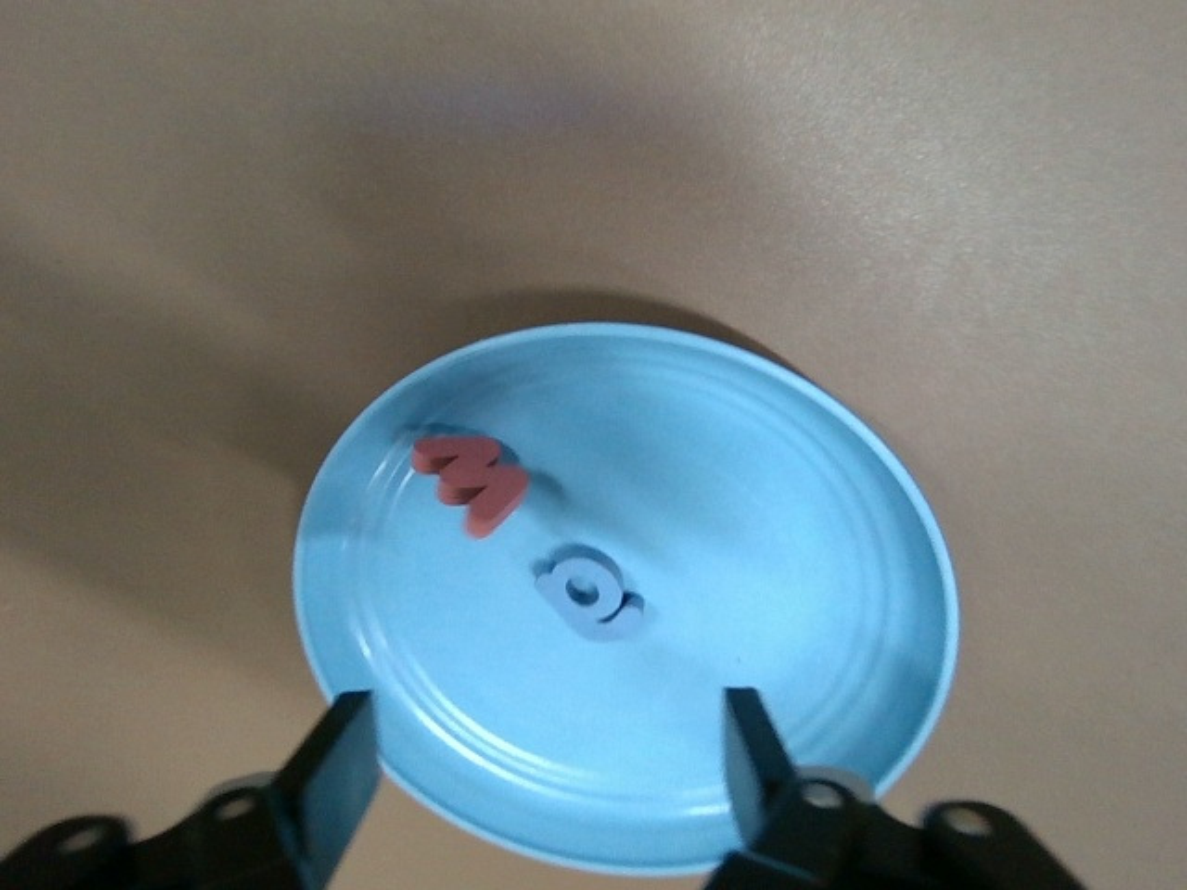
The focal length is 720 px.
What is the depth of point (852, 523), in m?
0.204
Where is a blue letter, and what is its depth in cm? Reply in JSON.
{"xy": [588, 597], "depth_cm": 22.5}
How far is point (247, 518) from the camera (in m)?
0.241
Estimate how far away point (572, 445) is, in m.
0.209
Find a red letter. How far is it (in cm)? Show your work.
Location: (470, 481)
Endpoints: (430, 435), (509, 514)
Size in the image = √((509 − 430)² + (514 − 435)²) = 112 px
Actual size ≈ 3.2 cm
Depth = focal length × actual size / size in the image = 720 × 3.2 / 112 = 20.6 cm
